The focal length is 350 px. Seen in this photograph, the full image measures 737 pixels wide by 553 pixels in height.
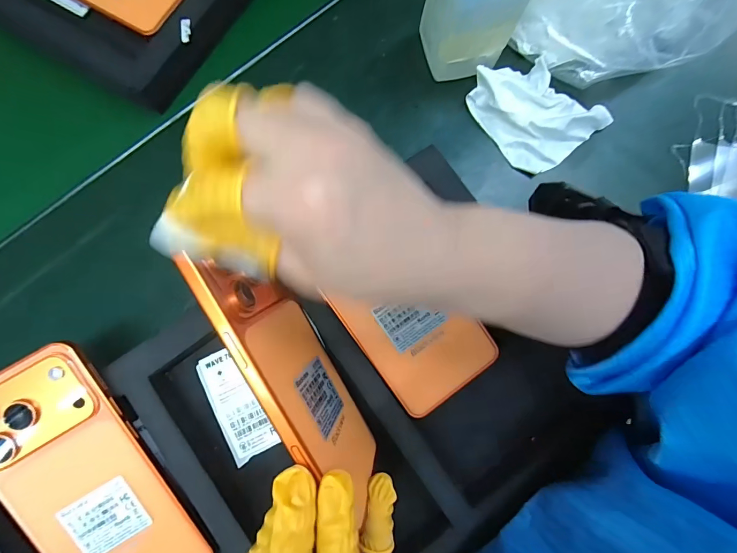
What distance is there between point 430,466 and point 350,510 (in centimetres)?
8.2

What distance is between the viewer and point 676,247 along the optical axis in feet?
0.54

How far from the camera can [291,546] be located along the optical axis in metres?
0.14

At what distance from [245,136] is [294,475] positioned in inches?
5.47

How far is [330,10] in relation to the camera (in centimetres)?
28.8

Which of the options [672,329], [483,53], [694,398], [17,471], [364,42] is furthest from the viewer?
[364,42]

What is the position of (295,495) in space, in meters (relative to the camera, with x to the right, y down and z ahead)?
(-0.031, 0.092, 0.149)

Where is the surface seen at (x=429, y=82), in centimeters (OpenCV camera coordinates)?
(4.8, -15.4, 28.0)

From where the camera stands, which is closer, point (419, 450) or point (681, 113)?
point (419, 450)

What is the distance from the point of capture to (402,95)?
0.907 feet

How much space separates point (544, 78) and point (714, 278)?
0.19 metres

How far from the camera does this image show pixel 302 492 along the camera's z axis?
150 millimetres

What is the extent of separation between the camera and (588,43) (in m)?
0.27

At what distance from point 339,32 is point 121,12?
17.1cm

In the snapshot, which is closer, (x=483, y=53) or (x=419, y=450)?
(x=419, y=450)

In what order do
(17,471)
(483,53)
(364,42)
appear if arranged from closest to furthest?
(17,471) → (483,53) → (364,42)

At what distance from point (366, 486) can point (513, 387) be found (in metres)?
0.12

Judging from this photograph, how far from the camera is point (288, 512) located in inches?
5.68

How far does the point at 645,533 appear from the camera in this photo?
0.14 m

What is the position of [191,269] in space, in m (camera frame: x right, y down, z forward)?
(-0.076, -0.003, 0.151)

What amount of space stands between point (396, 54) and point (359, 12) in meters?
0.05

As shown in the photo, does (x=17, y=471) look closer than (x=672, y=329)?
No

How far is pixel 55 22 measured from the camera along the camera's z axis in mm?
274
